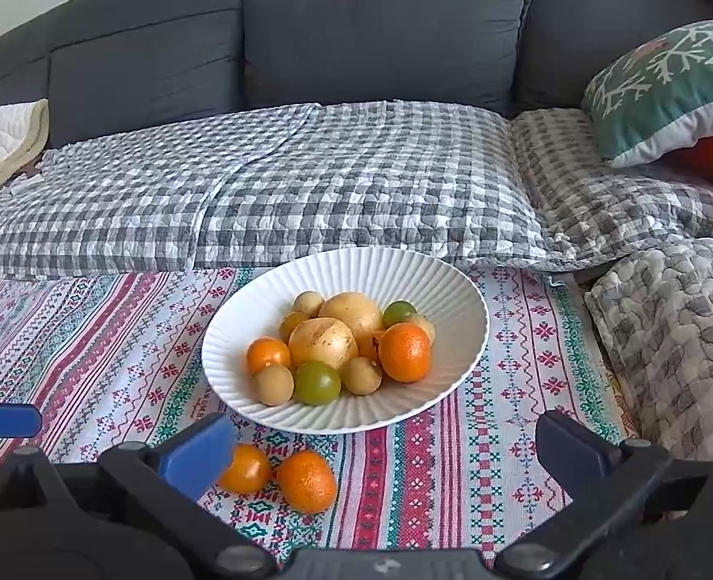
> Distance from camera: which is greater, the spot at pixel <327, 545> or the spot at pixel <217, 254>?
the spot at pixel <217, 254>
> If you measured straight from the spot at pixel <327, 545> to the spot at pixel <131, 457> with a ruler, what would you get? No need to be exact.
20 cm
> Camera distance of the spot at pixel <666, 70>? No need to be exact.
41 cm
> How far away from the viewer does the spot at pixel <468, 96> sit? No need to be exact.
84 cm
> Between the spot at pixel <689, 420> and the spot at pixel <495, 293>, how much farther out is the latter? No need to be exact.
19 cm
